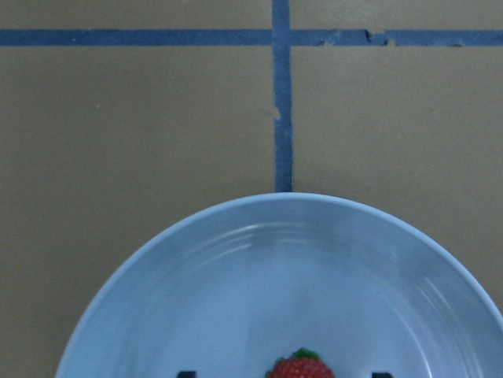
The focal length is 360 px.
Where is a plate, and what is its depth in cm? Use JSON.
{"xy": [260, 268], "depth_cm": 17.7}
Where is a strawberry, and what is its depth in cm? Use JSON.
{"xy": [299, 367], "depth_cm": 16.5}
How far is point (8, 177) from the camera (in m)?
0.186
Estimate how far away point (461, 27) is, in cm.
20.2
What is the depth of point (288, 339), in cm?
17.2
